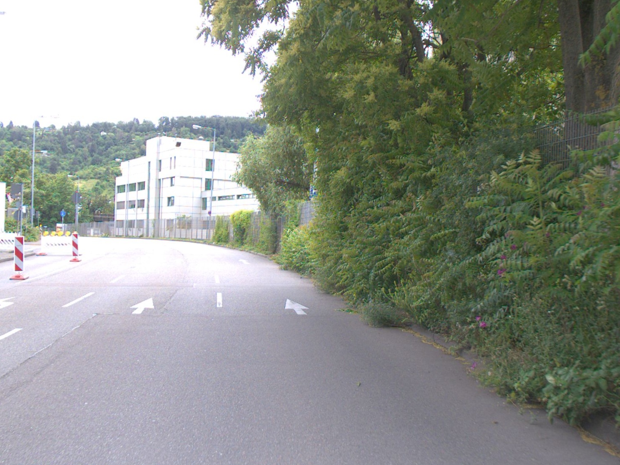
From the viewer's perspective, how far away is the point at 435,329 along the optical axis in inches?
390

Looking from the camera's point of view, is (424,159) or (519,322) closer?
(519,322)

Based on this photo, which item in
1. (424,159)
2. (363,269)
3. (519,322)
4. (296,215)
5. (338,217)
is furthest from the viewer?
(296,215)

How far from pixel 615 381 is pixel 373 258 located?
709cm

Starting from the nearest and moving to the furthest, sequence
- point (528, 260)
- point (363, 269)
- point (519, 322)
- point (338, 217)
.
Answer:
point (528, 260) → point (519, 322) → point (363, 269) → point (338, 217)

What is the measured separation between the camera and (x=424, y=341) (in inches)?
384

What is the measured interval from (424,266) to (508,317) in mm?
2706

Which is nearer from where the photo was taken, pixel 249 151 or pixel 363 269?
pixel 363 269

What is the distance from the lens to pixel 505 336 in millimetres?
7108

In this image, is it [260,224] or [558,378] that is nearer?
[558,378]

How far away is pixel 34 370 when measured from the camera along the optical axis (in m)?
7.50

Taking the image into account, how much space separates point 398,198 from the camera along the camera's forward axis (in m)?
11.7

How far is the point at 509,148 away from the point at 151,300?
394 inches

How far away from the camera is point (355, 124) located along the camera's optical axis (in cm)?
1350

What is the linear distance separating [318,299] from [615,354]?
1008cm

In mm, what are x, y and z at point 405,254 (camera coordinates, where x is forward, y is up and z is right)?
(9752, -299, 1358)

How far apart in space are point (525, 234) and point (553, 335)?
1106mm

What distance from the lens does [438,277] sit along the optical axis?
8.66 metres

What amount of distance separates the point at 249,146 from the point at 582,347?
32178 mm

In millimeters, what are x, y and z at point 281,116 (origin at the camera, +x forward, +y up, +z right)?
(16085, 2620, -676)

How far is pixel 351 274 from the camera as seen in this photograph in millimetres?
13370

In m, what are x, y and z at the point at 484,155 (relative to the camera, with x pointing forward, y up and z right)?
(7.21, 0.77, 1.82)

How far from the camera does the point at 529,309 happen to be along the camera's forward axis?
20.9 ft
